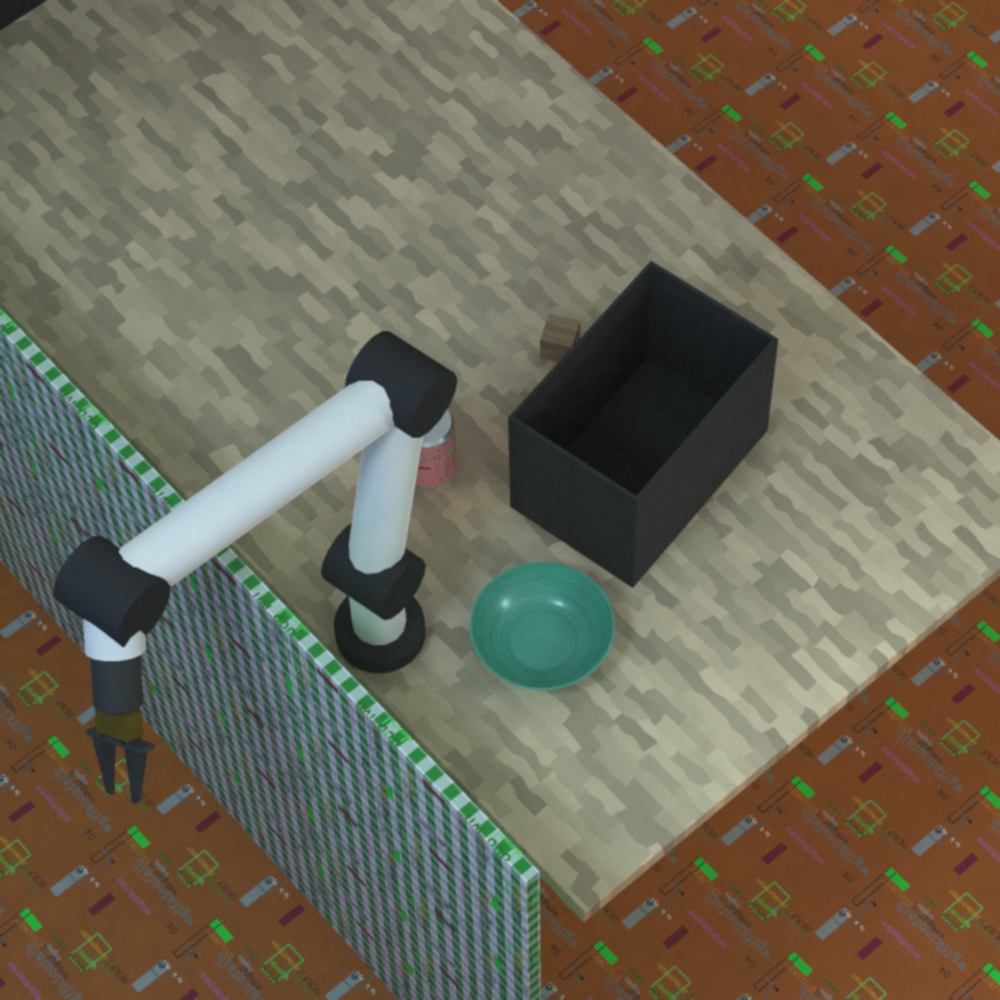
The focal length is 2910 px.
Of the bowl at (542, 626) and the point at (966, 287), the lower depth value goes to the bowl at (542, 626).
The estimated depth of the cube at (558, 337) from the camera is 3.90 m.
In this image, the depth of the point at (406, 962) is roughly 3.99 m.
Seen from the camera, the point at (386, 629) lies at a depth of 3.65 m.
Relative to the camera, the point at (669, 518) sits at a depth of 3.72 m.
